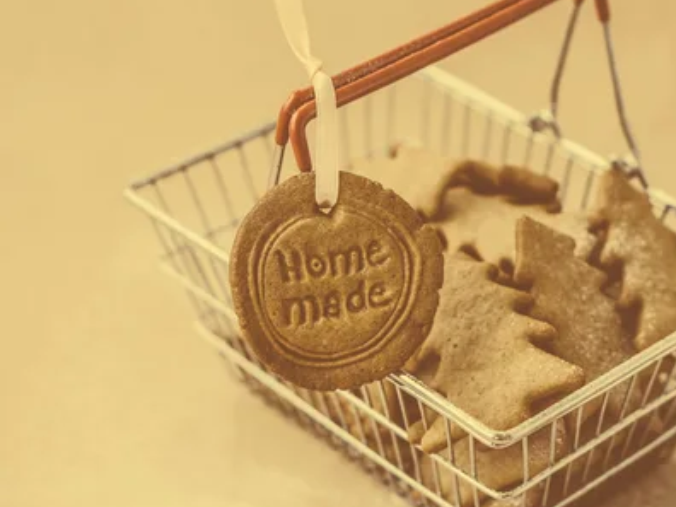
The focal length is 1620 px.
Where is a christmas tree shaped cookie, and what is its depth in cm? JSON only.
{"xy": [487, 352], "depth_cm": 47.0}
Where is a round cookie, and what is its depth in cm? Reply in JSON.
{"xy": [335, 282], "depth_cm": 44.5}
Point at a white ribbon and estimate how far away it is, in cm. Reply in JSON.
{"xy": [316, 75], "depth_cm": 43.7}
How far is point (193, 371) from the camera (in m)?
0.583
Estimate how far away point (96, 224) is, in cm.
65.4
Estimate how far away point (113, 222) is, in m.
0.656
